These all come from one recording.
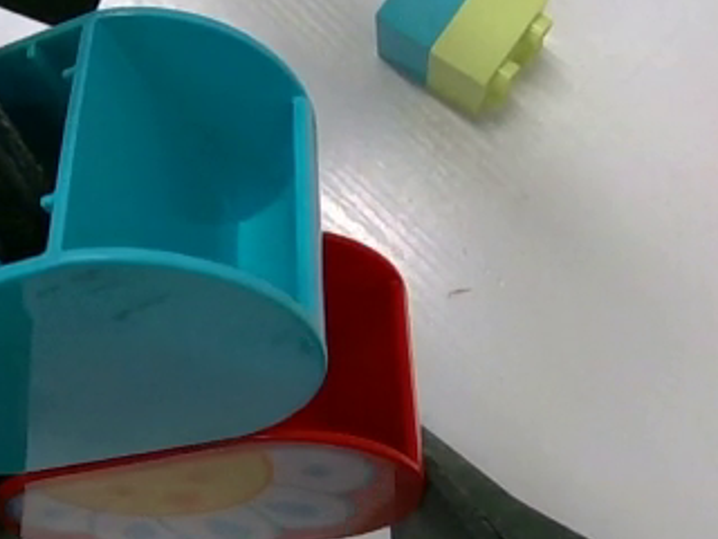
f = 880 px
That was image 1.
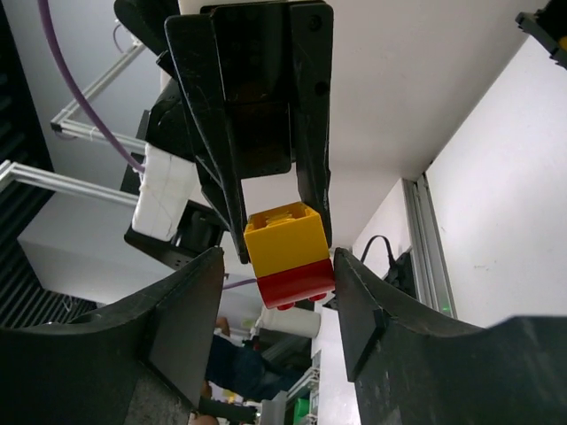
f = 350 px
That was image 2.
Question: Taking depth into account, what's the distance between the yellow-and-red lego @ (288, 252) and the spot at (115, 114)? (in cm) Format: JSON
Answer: {"value_cm": 267.8}

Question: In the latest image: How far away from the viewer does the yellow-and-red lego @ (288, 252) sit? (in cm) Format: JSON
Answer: {"value_cm": 14.0}

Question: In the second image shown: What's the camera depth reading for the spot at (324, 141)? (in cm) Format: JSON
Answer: {"value_cm": 17.6}

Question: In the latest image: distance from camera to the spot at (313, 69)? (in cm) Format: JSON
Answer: {"value_cm": 17.7}

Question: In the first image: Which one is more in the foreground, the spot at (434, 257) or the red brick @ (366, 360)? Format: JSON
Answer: {"value": "red brick @ (366, 360)"}

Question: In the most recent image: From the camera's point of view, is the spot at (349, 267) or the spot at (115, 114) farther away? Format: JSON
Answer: {"value": "spot at (115, 114)"}

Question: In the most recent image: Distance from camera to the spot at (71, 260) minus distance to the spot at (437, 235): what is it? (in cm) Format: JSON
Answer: {"value_cm": 214.4}

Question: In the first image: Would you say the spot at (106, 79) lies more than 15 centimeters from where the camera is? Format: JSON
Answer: {"value": false}

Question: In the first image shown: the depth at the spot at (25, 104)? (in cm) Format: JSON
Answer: {"value_cm": 9.5}

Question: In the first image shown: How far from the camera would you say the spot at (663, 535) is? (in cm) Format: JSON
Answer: {"value_cm": 27.2}

